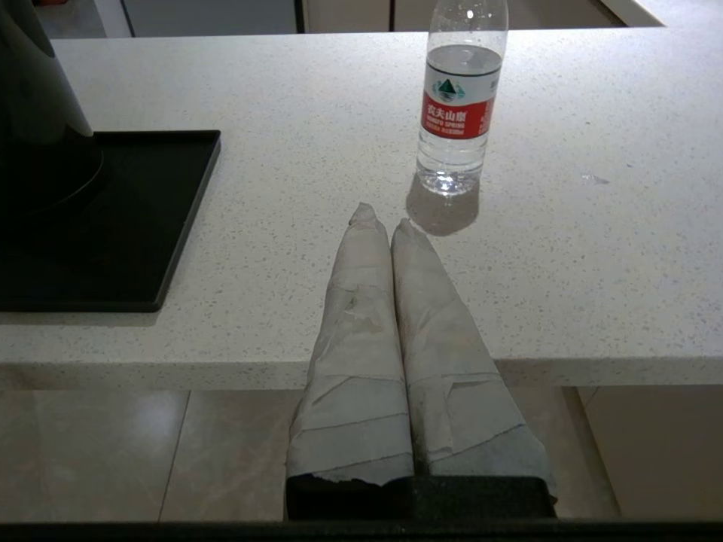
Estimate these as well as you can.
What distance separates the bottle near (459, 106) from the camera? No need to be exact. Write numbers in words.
Sixteen inches

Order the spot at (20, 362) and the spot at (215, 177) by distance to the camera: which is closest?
The spot at (20, 362)

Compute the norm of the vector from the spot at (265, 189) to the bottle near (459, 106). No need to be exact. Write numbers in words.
Eight inches

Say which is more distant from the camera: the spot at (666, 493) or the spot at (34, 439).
The spot at (34, 439)

